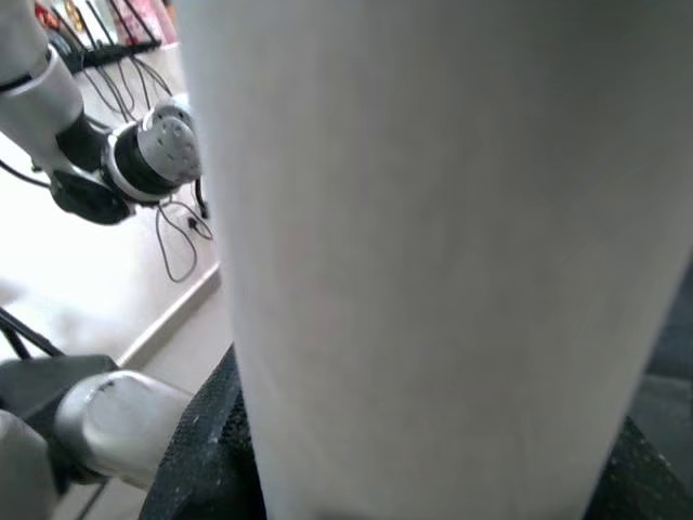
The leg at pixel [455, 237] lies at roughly 4.7 cm from the camera.
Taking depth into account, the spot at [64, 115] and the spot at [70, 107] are 0.9 cm apart.
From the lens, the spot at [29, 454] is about 30.1 cm away.
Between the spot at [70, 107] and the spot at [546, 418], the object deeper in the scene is the spot at [70, 107].
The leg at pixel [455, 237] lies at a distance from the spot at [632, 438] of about 4.6 cm.
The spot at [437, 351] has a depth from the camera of 5.1 cm.
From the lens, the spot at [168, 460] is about 6.4 cm away.
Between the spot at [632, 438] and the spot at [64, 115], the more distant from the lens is the spot at [64, 115].
